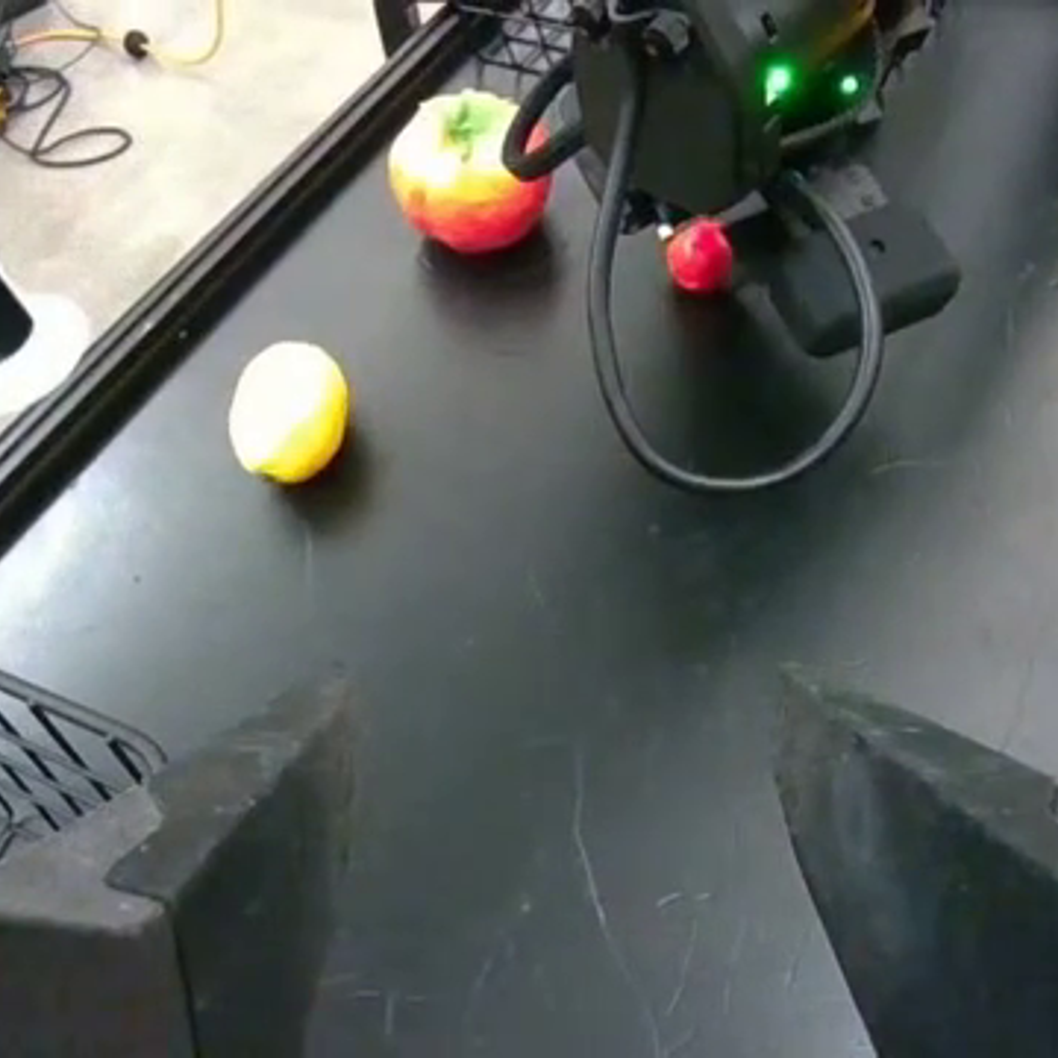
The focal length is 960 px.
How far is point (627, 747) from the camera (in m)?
0.339
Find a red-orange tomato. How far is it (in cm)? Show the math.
Pixel: (468, 204)
Edge pixels: (433, 101), (499, 249)
Apparent span = sqrt((499 - 433)^2 + (249 - 101)^2) = 162 px
True span ≈ 7.7 cm
Depth = focal length * true span / apparent span = 960 * 7.7 / 162 = 45.6 cm
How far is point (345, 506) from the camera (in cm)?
42.2
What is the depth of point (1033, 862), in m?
0.062
